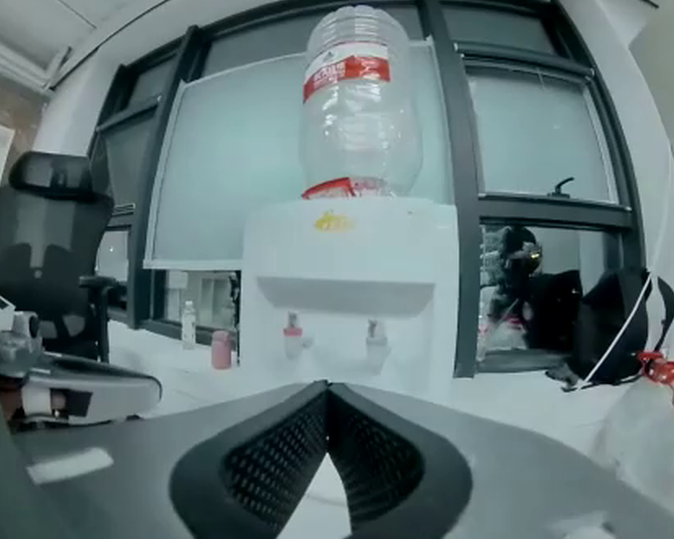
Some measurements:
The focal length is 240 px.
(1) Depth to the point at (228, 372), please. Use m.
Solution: Approximately 0.816 m
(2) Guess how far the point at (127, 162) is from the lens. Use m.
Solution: Approximately 1.356 m
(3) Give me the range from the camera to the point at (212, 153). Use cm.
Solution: Approximately 118.2 cm
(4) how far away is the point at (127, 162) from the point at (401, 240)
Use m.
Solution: Approximately 2.053 m
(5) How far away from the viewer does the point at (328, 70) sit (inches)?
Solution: Approximately 14.3 in
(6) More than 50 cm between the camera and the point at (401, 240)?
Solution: No
